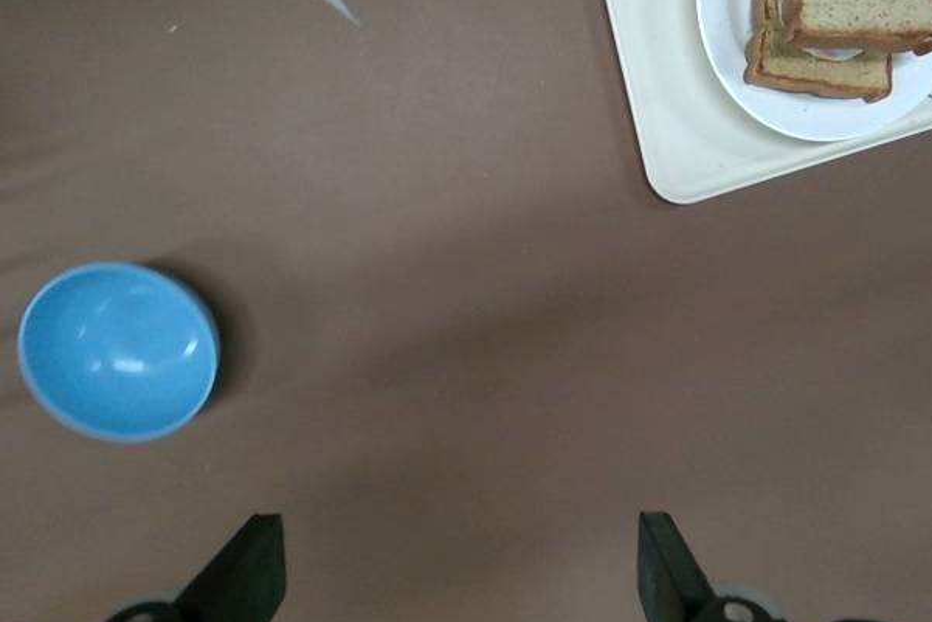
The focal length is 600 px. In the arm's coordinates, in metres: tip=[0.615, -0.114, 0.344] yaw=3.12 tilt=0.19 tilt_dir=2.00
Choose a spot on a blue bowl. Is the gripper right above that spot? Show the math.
Blue bowl: at (118, 346)
Going straight down, the gripper lands at: (453, 268)
Error right in the image ≈ -0.265 m
Error up in the image ≈ -0.050 m
Image right, in the arm's axes = (cos(yaw), sin(yaw)) = (cos(3.12), sin(3.12)) = (-1.000, 0.022)
Image up, in the arm's axes = (-sin(yaw), cos(yaw)) = (-0.022, -1.000)
Move = error right · image right + error up · image up = -0.265 · (-1.000, 0.022) + (-0.050) · (-0.022, -1.000) = (0.266, 0.044) m
Goal = tip + move = (0.615, -0.114) + (0.266, 0.044) = (0.881, -0.070) m
Length of the move = √(0.266² + 0.044²) = 0.270 m
Lined up (within 0.02 m)? 0.270 ≥ 0.02, so no
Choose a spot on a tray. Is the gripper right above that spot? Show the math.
Tray: at (704, 151)
Going straight down, the gripper lands at: (453, 268)
Error right in the image ≈ 0.209 m
Error up in the image ≈ 0.090 m
Image right, in the arm's axes = (cos(yaw), sin(yaw)) = (cos(3.12), sin(3.12)) = (-1.000, 0.022)
Image up, in the arm's axes = (-sin(yaw), cos(yaw)) = (-0.022, -1.000)
Move = error right · image right + error up · image up = 0.209 · (-1.000, 0.022) + 0.090 · (-0.022, -1.000) = (-0.211, -0.085) m
Goal = tip + move = (0.615, -0.114) + (-0.211, -0.085) = (0.404, -0.199) m
Length of the move = √((-0.211)² + (-0.085)²) = 0.227 m
Lined up (within 0.02 m)? 0.227 ≥ 0.02, so no
